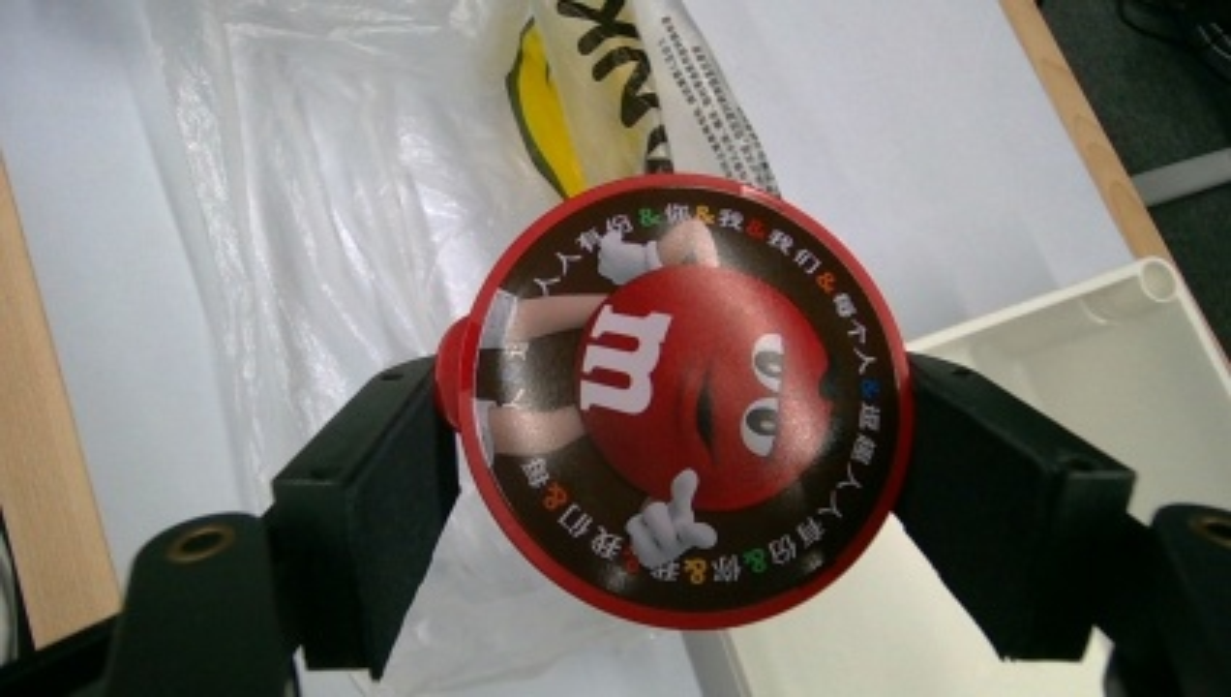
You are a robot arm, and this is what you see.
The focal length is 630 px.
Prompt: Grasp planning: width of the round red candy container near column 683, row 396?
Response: 5.9 cm

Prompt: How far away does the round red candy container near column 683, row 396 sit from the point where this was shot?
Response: 8.3 cm

